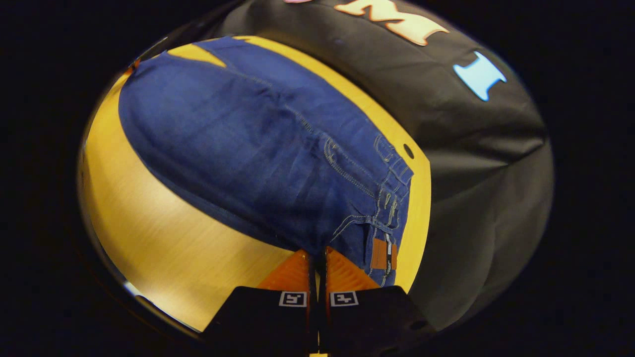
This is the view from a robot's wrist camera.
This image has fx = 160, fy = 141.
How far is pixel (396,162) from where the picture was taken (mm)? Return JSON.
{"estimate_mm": 286}
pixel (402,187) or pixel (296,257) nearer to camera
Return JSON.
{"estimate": "pixel (296,257)"}
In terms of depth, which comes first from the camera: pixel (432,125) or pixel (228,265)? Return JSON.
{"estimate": "pixel (228,265)"}
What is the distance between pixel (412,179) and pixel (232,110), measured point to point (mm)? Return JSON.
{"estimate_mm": 368}
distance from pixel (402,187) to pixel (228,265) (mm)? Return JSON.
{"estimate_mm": 290}
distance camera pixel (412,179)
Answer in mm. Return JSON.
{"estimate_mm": 315}
